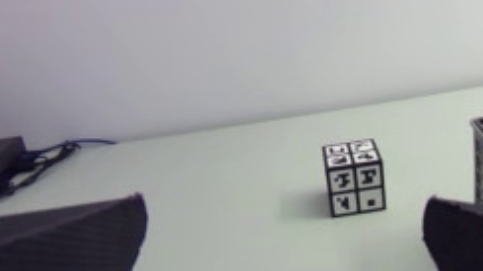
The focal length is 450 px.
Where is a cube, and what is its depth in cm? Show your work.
Location: (353, 157)
Edge pixels: (350, 141), (359, 211)
Size in the image = sqrt((359 - 350)**2 + (211 - 141)**2) = 71 px
True size ~ 7.8 cm
Depth = focal length * true size / size in the image = 450 * 7.8 / 71 = 49.4 cm
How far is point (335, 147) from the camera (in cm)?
49.8
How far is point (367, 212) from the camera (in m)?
0.467
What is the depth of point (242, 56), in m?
0.783
